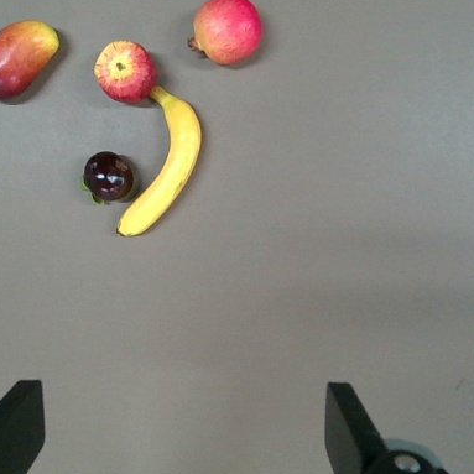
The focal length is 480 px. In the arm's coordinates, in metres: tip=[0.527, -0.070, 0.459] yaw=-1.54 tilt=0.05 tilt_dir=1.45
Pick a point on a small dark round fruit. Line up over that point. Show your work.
Small dark round fruit: at (109, 176)
Where the gripper would land: (223, 244)
Error right in the image ≈ -0.133 m
Error up in the image ≈ 0.089 m
Image right, in the arm's axes = (cos(yaw), sin(yaw)) = (cos(-1.54), sin(-1.54)) = (0.031, -1.000)
Image up, in the arm's axes = (-sin(yaw), cos(yaw)) = (1.000, 0.031)
Move = error right × image right + error up × image up = -0.133 × (0.031, -1.000) + 0.089 × (1.000, 0.031) = (0.085, 0.136) m
Goal = tip + move = (0.527, -0.070) + (0.085, 0.136) = (0.612, 0.066) m
Distance to move = √(0.085² + 0.136²) = 0.160 m
Already lined up (within 0.02 m)? 0.160 ≥ 0.02, so no
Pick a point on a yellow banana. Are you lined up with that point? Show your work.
Yellow banana: at (167, 165)
Where the gripper would land: (223, 244)
Error right in the image ≈ -0.065 m
Error up in the image ≈ 0.102 m
Image right, in the arm's axes = (cos(yaw), sin(yaw)) = (cos(-1.54), sin(-1.54)) = (0.031, -1.000)
Image up, in the arm's axes = (-sin(yaw), cos(yaw)) = (1.000, 0.031)
Move = error right × image right + error up × image up = -0.065 × (0.031, -1.000) + 0.102 × (1.000, 0.031) = (0.100, 0.068) m
Goal = tip + move = (0.527, -0.070) + (0.100, 0.068) = (0.627, -0.002) m
Distance to move = √(0.100² + 0.068²) = 0.121 m
Lined up (within 0.02 m)? 0.121 ≥ 0.02, so no
